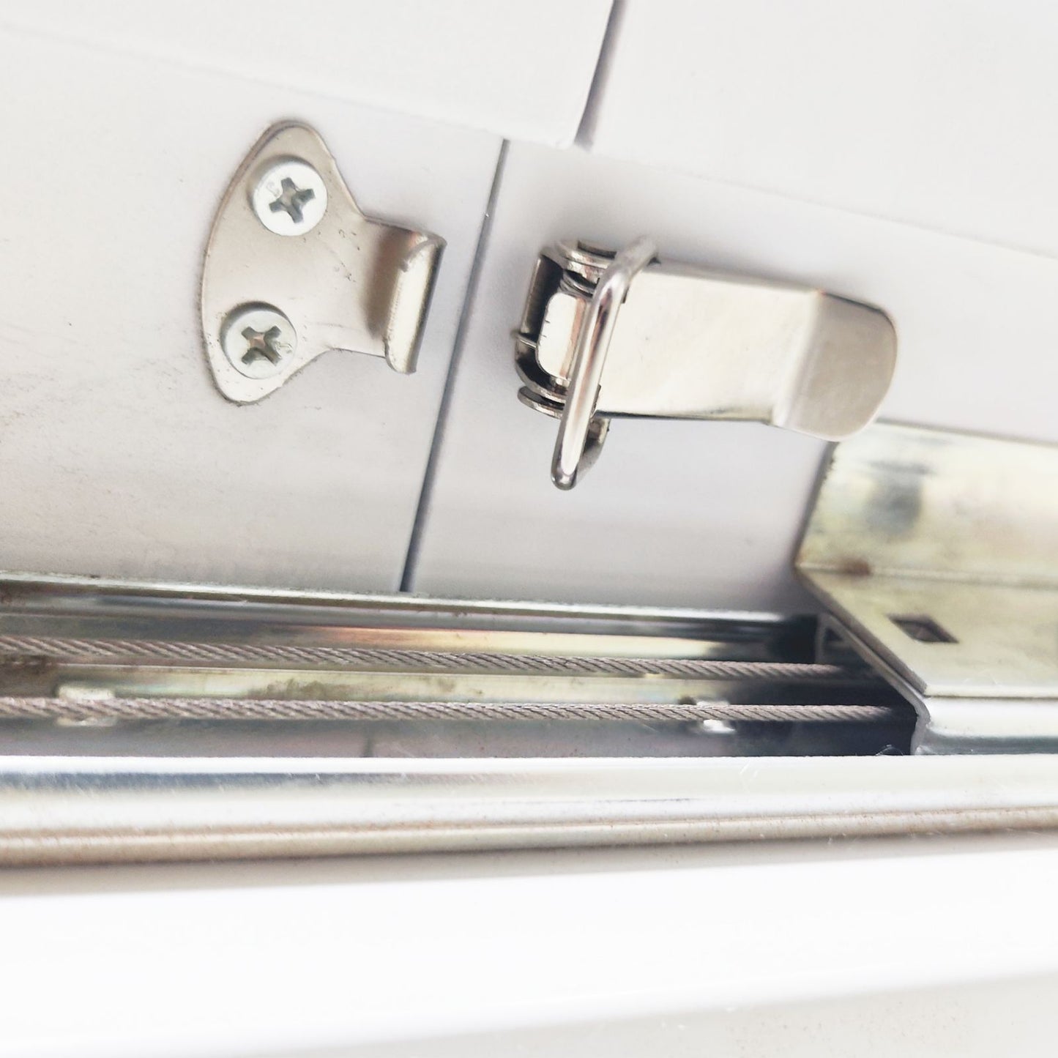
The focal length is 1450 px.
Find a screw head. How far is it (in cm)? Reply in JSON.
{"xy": [289, 197], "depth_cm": 14.5}
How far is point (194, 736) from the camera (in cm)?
15.4
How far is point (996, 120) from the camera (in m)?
0.151
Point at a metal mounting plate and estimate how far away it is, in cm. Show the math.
Pixel: (311, 269)
Endpoints: (231, 184), (411, 370)
Span in pixels = sqrt((411 - 231)^2 + (370 - 184)^2) = 259 px
Physical span ≈ 2.7 cm
Depth = focal length * physical span / span in pixels = 1450 * 2.7 / 259 = 15.1 cm
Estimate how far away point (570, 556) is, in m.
0.179
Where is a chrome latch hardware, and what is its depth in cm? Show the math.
Pixel: (690, 351)
Endpoints: (518, 337), (893, 363)
Span in pixels = sqrt((893 - 518)^2 + (363 - 337)^2) = 376 px
Physical span ≈ 4.1 cm
Depth = focal length * physical span / span in pixels = 1450 * 4.1 / 376 = 15.8 cm
